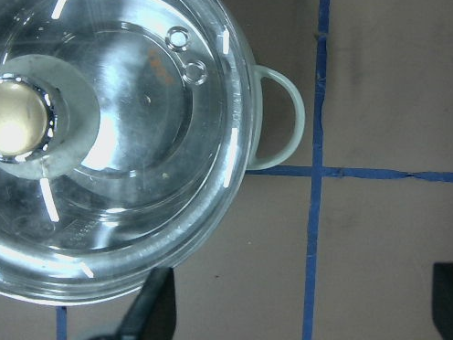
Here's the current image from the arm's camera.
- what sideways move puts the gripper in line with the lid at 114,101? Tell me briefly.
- Best guess: 140 mm left.
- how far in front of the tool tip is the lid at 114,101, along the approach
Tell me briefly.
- 193 mm more.
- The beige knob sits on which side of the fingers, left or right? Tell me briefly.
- Pretty sure it's left.
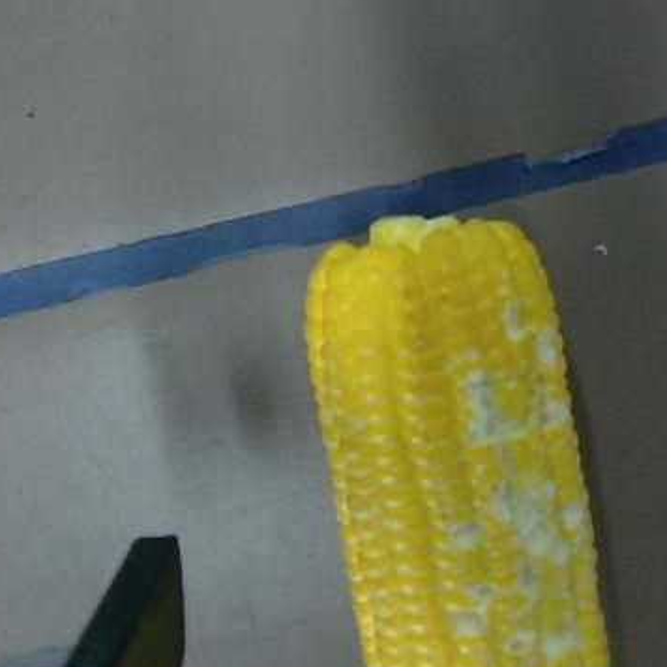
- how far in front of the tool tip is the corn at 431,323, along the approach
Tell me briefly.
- 7 mm more.
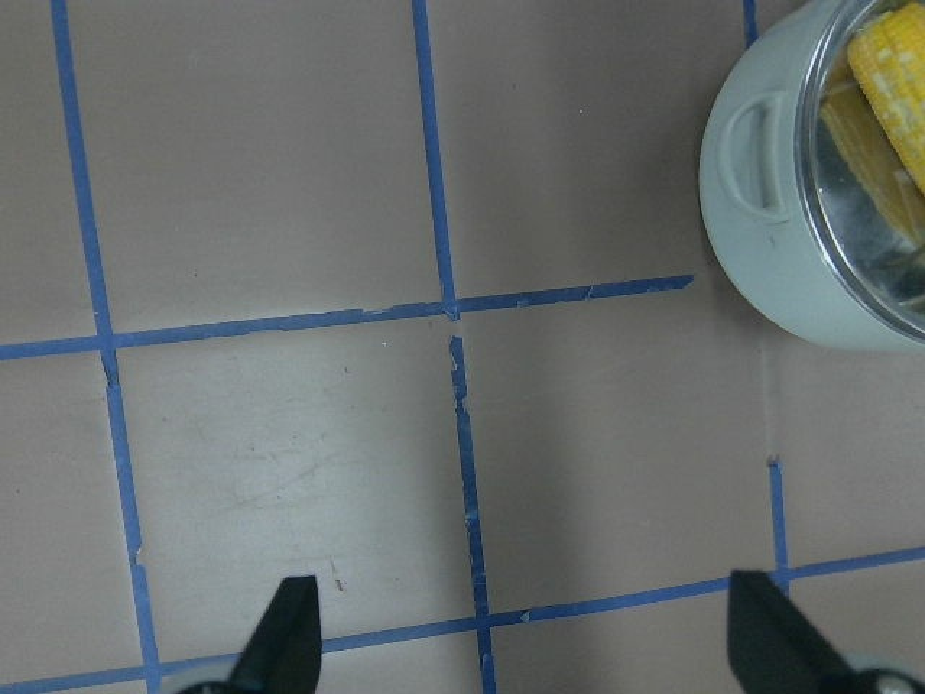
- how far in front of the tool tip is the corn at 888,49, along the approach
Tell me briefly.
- 276 mm more.
